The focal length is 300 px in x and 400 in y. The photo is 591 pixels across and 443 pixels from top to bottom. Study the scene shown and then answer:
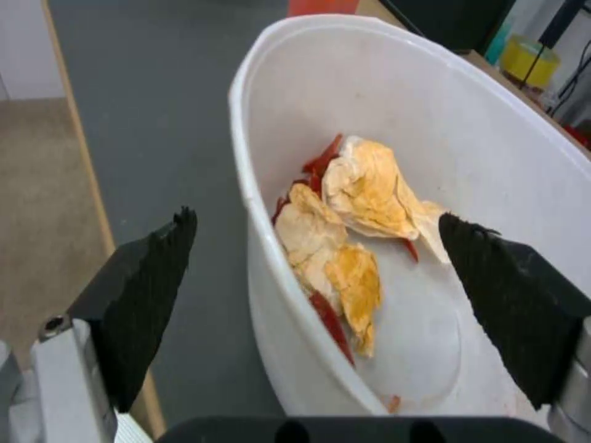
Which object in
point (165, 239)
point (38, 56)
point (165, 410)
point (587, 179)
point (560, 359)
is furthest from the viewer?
point (38, 56)

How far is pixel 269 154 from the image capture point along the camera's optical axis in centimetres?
19.5

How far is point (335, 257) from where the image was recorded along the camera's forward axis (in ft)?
0.63

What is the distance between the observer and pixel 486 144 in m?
0.22

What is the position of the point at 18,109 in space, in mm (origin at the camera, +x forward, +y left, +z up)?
(1113, 1043, 316)

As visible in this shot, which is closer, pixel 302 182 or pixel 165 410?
pixel 165 410

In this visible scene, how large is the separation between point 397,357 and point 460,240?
3.95 inches

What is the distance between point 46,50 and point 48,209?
0.48 meters

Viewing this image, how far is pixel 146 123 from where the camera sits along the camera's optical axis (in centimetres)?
23.6

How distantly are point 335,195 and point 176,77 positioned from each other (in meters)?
0.17

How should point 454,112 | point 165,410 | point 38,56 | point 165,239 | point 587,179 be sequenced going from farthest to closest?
point 38,56 → point 454,112 → point 587,179 → point 165,410 → point 165,239

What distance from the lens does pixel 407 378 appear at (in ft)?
0.61

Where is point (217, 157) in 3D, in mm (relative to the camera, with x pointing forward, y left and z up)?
(239, 63, 38)

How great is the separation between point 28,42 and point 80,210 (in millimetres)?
515

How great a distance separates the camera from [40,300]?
0.82 metres

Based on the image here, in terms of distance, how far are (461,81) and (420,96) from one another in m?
0.03

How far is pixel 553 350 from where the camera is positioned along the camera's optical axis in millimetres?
75

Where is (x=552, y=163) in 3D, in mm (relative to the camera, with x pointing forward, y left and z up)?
(192, -167, 28)

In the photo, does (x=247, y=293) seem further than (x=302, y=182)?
No

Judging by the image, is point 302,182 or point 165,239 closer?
point 165,239

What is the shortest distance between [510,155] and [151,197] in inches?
9.89

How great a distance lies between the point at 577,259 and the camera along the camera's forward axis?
0.17 metres

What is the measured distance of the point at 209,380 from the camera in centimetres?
15.5
